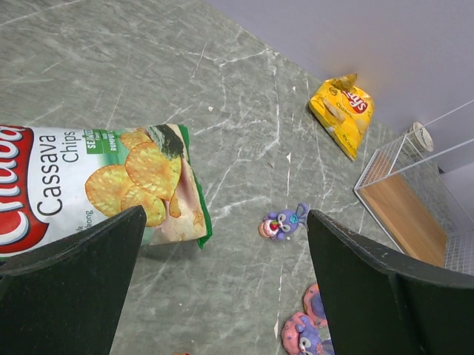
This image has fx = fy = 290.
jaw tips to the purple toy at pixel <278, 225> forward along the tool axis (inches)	5.8
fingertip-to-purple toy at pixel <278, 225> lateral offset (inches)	2.7 to the right
